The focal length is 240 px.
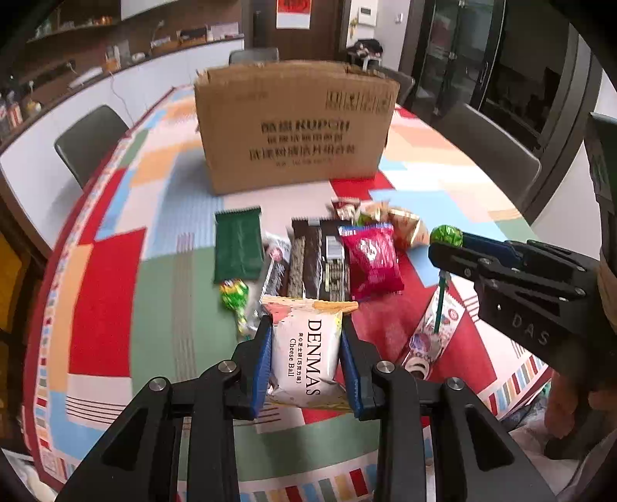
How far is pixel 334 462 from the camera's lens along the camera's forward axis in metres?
0.129

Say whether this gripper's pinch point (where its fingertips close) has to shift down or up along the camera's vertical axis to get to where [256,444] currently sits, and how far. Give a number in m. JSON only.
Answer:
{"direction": "down", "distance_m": 0.101}

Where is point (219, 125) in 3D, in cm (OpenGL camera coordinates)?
(-9.1, 14.4, -20.8)

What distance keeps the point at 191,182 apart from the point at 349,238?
249 millimetres

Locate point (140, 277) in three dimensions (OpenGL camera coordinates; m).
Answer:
(-0.179, -0.016, -0.213)

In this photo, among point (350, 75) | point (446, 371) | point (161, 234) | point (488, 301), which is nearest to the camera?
point (488, 301)

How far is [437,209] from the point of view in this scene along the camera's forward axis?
303 millimetres

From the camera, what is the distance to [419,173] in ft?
1.179

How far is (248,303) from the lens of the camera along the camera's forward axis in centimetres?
20.5

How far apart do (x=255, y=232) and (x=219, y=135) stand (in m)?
0.115

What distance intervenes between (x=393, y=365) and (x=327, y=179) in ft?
0.925

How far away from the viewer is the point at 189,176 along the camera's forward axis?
0.319 m

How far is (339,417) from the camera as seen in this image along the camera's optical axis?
152mm

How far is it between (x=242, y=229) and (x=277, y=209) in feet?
0.187

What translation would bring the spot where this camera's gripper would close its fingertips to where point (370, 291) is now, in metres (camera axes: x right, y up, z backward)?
(0.058, 0.009, -0.076)

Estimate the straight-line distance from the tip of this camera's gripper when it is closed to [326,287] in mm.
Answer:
73

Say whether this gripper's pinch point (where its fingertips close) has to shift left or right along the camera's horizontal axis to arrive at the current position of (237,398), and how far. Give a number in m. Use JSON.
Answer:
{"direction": "left", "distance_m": 0.022}

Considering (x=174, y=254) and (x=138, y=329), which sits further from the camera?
(x=174, y=254)

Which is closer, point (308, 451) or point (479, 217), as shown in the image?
point (308, 451)

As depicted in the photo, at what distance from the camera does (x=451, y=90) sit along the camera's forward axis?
110.8 cm

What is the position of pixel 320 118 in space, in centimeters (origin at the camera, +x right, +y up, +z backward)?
(1.7, 16.1, -23.1)

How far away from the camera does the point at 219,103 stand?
0.614 feet

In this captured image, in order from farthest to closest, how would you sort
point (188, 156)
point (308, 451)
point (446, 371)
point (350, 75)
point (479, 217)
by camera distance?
1. point (188, 156)
2. point (479, 217)
3. point (350, 75)
4. point (446, 371)
5. point (308, 451)

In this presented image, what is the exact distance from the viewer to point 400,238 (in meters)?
0.231

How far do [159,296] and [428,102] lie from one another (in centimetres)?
210.6

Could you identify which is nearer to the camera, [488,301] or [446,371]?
[488,301]

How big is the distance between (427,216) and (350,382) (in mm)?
284
